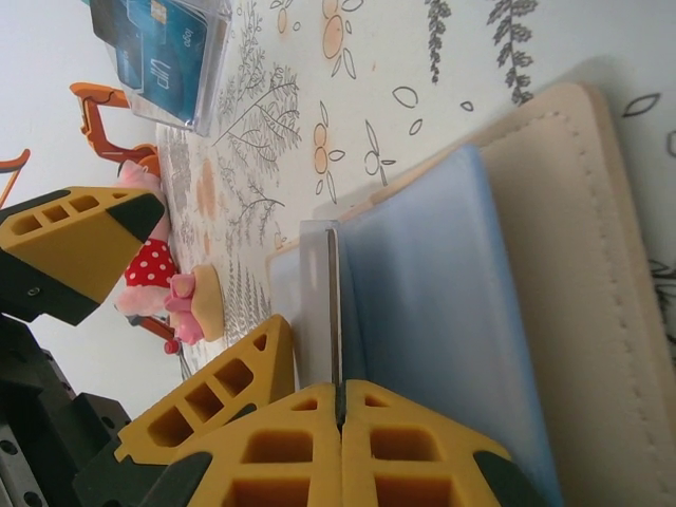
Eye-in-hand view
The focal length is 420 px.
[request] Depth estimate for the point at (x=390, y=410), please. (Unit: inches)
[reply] Approx. 3.0 in
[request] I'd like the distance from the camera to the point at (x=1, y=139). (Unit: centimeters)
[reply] Approx. 60.4 cm
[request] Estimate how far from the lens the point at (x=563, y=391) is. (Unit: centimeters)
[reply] Approx. 6.8 cm
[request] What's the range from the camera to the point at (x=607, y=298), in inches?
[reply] Approx. 2.4 in
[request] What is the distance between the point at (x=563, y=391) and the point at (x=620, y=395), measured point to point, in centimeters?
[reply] Approx. 0.9 cm
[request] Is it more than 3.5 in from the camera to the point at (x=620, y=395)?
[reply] No
